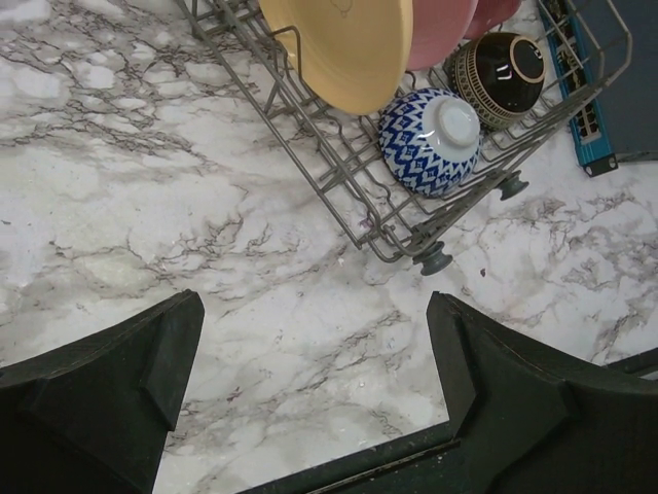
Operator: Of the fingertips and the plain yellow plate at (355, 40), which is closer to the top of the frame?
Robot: The plain yellow plate at (355, 40).
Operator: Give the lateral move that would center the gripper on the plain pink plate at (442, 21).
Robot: 9.8 cm right.
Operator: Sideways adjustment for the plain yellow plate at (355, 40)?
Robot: 2.5 cm right.
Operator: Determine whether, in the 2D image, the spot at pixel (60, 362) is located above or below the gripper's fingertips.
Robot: Below.
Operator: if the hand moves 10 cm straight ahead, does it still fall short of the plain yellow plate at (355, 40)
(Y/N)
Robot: Y.
